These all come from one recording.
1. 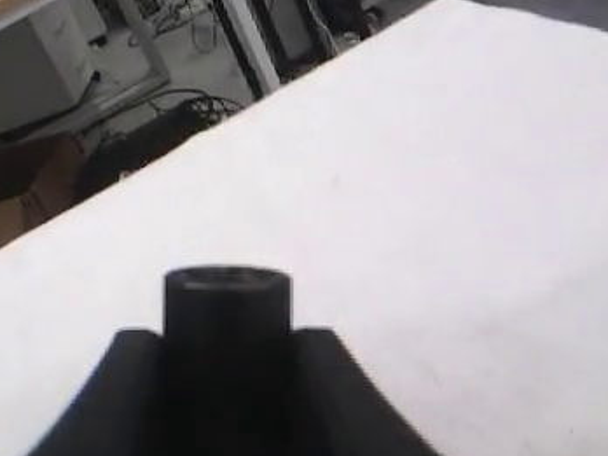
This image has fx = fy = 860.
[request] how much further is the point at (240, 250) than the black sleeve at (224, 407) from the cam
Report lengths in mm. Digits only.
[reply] 496
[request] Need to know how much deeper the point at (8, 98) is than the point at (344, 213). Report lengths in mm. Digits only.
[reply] 2186
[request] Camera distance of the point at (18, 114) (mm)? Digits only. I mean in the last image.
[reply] 2818
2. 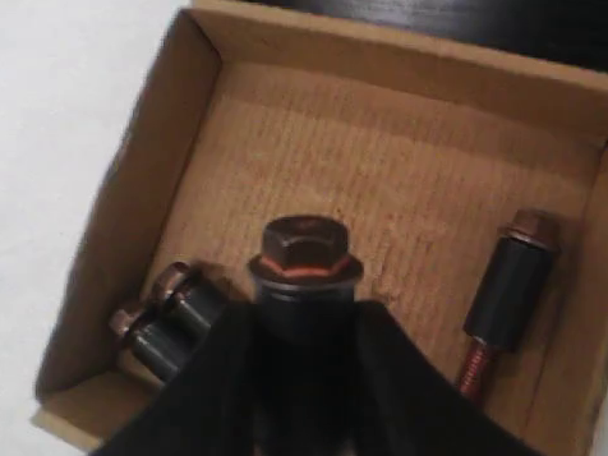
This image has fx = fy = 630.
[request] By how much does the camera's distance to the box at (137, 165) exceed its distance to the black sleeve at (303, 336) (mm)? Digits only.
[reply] 124
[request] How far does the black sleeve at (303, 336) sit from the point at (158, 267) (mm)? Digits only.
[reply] 154
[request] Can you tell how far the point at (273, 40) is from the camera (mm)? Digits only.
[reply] 222
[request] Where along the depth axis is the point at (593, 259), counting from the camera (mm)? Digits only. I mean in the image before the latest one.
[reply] 472
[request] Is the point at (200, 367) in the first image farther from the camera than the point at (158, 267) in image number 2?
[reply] No.
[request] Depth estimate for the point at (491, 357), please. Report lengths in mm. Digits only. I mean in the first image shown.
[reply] 441
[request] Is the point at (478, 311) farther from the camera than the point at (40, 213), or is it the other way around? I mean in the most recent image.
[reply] point at (40, 213)
